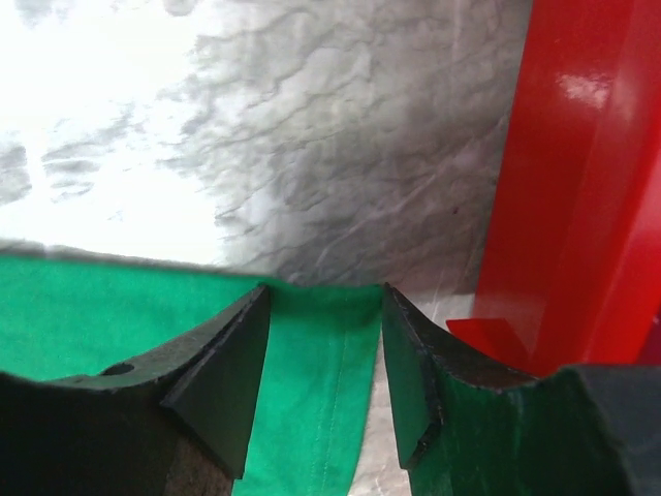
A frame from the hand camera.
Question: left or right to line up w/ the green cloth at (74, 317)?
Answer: Left.

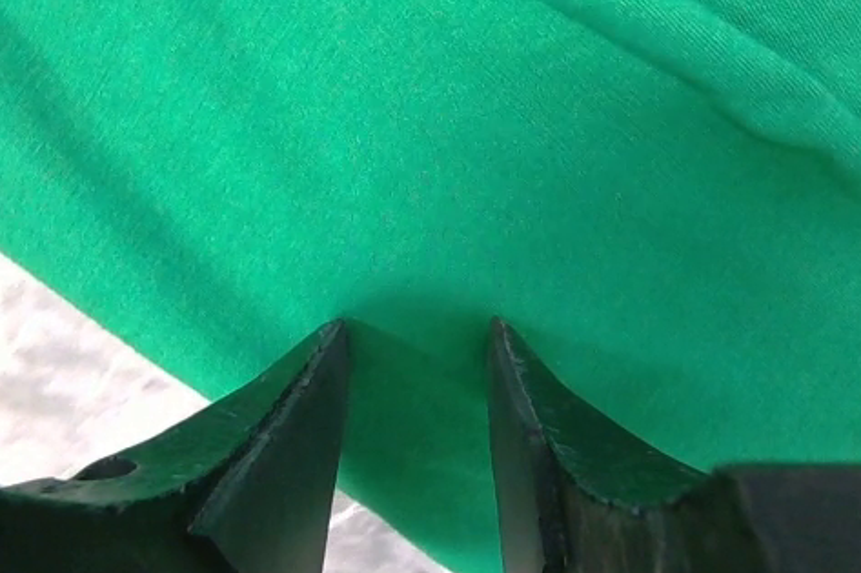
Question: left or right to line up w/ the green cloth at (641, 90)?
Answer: Right.

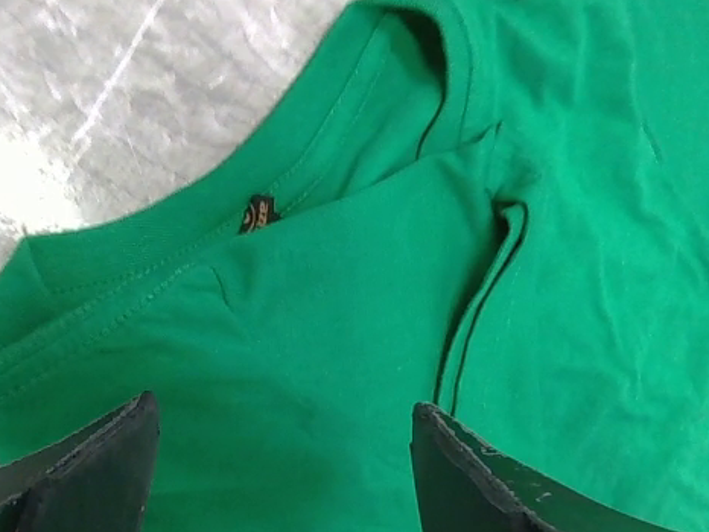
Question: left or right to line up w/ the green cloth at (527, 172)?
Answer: Right.

